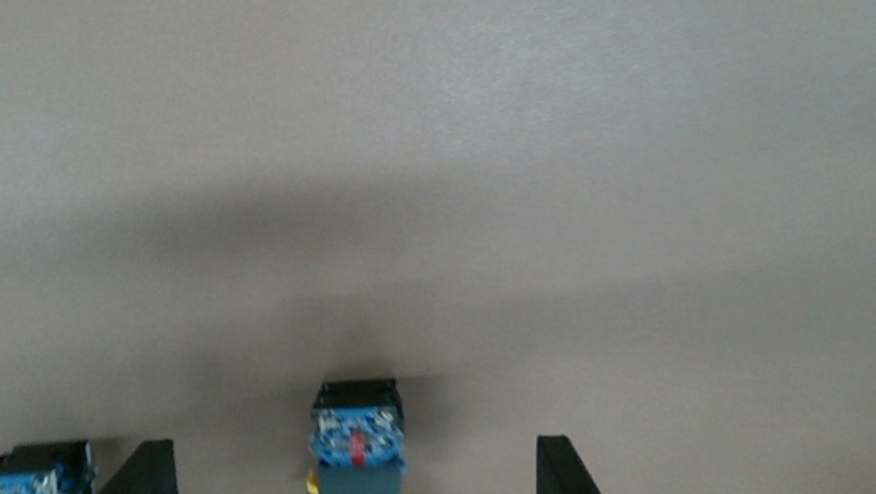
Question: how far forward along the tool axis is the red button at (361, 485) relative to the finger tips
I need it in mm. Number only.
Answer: 62

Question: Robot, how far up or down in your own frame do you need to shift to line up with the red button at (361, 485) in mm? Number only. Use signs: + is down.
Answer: +46

